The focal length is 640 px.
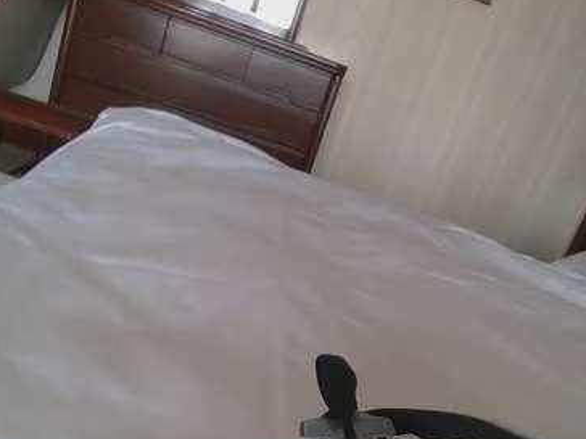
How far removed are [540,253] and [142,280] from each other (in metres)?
3.323

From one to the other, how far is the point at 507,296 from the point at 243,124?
202.3 centimetres

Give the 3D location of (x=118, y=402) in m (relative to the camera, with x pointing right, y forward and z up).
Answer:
(-0.094, 0.338, -0.099)

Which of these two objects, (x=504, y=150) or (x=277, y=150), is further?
(x=504, y=150)

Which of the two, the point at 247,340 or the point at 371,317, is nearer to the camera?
the point at 247,340

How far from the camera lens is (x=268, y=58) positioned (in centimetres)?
272.2

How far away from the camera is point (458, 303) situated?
0.755m

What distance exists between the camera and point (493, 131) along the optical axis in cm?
330.5

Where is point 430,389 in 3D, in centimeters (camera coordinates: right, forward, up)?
(11.1, 49.8, -13.7)

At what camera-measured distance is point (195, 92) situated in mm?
2732

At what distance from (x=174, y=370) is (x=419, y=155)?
304.4cm

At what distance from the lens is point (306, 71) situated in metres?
2.742

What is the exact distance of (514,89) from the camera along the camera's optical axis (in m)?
3.262

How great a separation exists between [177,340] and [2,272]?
141 mm

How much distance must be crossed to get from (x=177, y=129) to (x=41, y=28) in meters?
1.875

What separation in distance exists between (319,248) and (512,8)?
9.253ft

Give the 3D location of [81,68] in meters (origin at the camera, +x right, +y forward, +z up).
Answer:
(-0.861, 2.683, 0.611)

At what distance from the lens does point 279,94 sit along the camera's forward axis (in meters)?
2.756

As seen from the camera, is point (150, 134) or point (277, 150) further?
point (277, 150)

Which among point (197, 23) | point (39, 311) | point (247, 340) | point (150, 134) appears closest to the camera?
point (39, 311)

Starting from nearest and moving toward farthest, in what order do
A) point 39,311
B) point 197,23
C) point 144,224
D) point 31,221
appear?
point 39,311 < point 31,221 < point 144,224 < point 197,23

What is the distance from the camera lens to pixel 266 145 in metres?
2.812

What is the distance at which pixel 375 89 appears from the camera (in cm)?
322.7
